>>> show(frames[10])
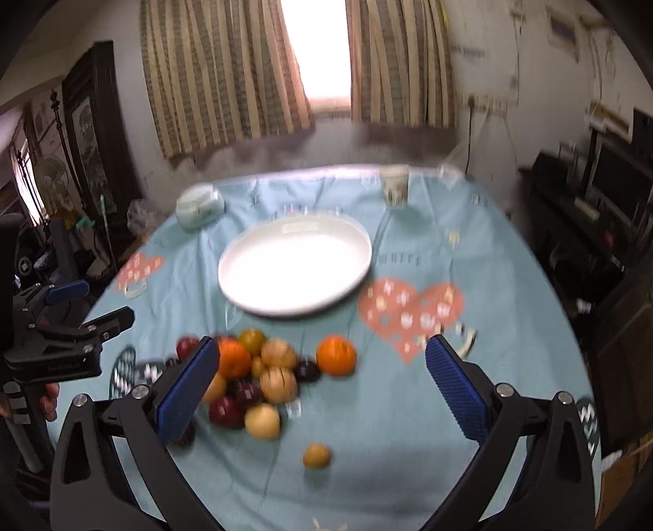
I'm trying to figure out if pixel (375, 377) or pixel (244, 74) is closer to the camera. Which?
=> Pixel (375, 377).
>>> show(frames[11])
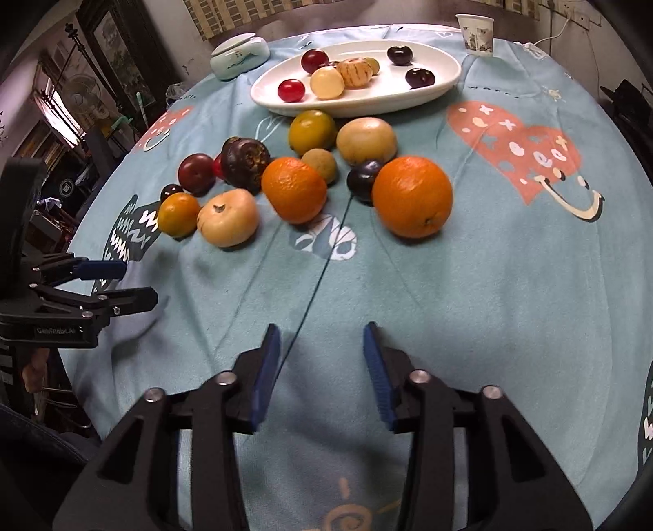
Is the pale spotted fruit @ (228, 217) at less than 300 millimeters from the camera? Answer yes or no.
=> Yes.
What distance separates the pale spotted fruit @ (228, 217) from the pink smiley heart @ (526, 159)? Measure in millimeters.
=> 243 millimeters.
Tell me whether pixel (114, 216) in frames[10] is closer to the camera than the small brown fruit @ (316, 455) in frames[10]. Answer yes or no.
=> No.
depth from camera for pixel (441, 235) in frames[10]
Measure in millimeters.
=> 429 millimeters.
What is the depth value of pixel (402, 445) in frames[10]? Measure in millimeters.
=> 196 millimeters.
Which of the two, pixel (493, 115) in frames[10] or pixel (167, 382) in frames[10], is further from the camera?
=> Pixel (493, 115) in frames[10].
